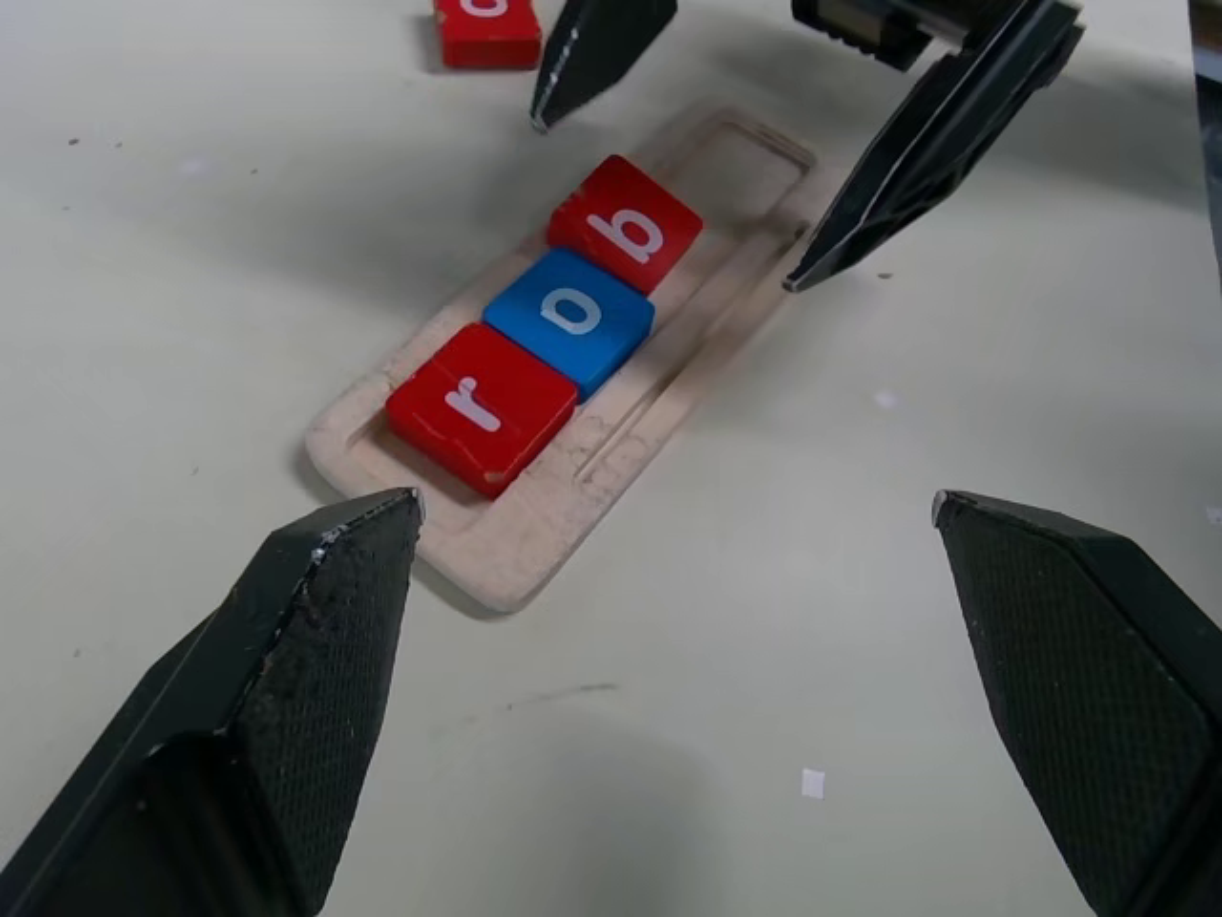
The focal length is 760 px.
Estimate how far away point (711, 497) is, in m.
0.167
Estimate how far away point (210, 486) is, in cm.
14.8
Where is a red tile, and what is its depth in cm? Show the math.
Pixel: (482, 409)
Edge pixels: (424, 367), (542, 449)
Span in pixels = √((542 − 424)² + (449 − 367)²) = 144 px
Actual span ≈ 3.1 cm
Distance = focal length × actual span / span in pixels = 760 × 3.1 / 144 = 16.4 cm
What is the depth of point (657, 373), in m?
0.178
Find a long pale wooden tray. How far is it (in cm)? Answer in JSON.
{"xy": [757, 190], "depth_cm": 21.2}
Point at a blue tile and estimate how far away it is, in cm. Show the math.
Pixel: (566, 310)
Edge pixels: (522, 275), (626, 358)
Span in pixels = √((626 − 522)² + (358 − 275)²) = 133 px
Actual span ≈ 3.2 cm
Distance = focal length × actual span / span in pixels = 760 × 3.2 / 133 = 18.3 cm
